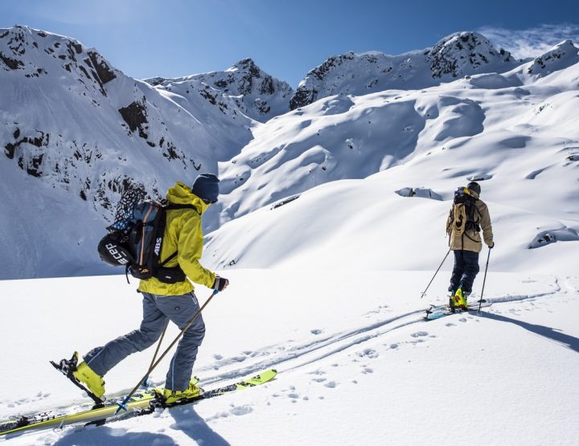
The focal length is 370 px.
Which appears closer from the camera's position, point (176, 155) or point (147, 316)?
point (147, 316)

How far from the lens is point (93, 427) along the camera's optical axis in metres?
2.79

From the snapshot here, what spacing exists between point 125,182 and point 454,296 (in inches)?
2026

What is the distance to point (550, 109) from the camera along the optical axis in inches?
1999

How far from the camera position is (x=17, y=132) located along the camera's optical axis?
41875 millimetres

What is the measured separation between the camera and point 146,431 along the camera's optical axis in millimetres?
2668

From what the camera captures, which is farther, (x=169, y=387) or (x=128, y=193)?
(x=128, y=193)

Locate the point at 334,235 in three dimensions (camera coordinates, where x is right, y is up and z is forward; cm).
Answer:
(260, -74, 2111)

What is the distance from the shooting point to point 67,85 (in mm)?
49562

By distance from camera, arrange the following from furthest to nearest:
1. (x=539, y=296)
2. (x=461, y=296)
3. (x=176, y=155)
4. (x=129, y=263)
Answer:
(x=176, y=155) > (x=539, y=296) > (x=461, y=296) > (x=129, y=263)

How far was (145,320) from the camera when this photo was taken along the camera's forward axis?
340 cm

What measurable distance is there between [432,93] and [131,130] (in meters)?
56.8

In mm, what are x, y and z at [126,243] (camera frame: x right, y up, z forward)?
(-1380, -177, 3121)

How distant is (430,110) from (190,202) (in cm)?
6990

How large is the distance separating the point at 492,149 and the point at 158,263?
127 ft

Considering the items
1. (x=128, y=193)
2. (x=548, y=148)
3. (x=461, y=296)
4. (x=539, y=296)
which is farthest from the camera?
(x=128, y=193)

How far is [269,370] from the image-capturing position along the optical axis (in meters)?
3.79

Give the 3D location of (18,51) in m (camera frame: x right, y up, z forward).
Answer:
(-34.68, 21.96, 47.22)

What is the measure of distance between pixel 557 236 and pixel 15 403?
16444 mm

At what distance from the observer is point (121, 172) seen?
5038cm

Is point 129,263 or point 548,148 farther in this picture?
point 548,148

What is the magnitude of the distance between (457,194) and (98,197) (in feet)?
159

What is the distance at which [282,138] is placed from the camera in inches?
2813
